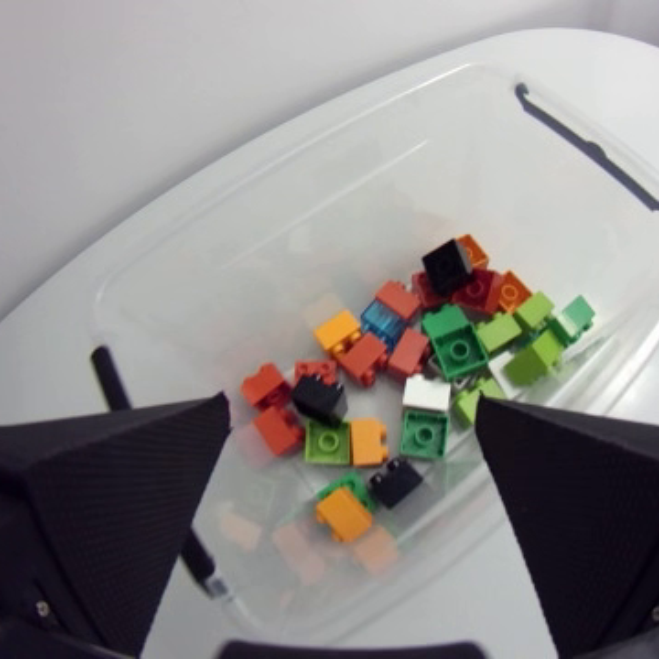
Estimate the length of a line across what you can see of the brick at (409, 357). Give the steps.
Real size ≈ 3.6 cm
Edges: (398, 377), (422, 334)
Apparent size = √((422 - 398)² + (377 - 334)²) = 49 px
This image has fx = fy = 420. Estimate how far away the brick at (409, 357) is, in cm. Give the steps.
Distance from the camera = focal length × real size / apparent size = 420 × 3.6 / 49 = 30.9 cm
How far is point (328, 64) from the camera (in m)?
0.46
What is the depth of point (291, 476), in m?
0.27
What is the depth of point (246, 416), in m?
0.28
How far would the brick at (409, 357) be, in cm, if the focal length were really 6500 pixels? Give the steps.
Distance from the camera = focal length × real size / apparent size = 6500 × 3.6 / 49 = 477.6 cm
